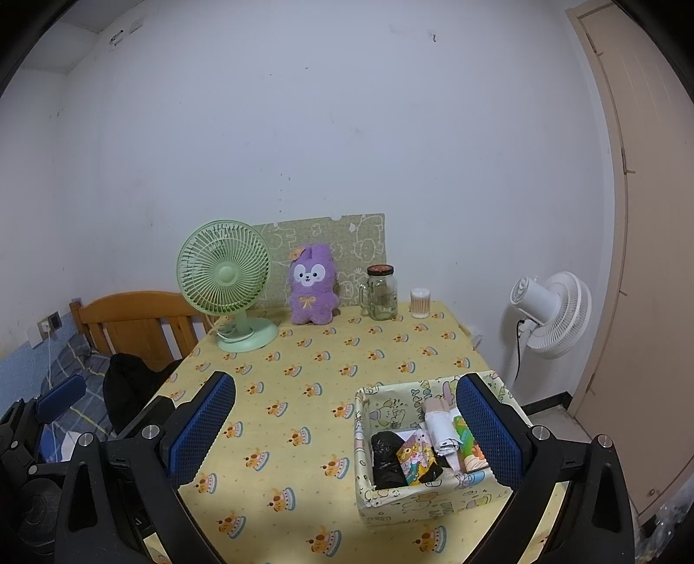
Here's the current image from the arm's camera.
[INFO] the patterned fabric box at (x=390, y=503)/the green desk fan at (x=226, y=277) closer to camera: the patterned fabric box
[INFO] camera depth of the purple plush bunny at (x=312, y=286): 28 inches
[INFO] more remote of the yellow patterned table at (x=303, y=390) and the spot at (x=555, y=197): the spot at (x=555, y=197)
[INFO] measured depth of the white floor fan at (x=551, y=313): 25 inches
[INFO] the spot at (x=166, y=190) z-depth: 28 inches
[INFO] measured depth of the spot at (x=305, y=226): 30 inches
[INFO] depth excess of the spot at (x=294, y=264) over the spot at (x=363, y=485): 22 inches
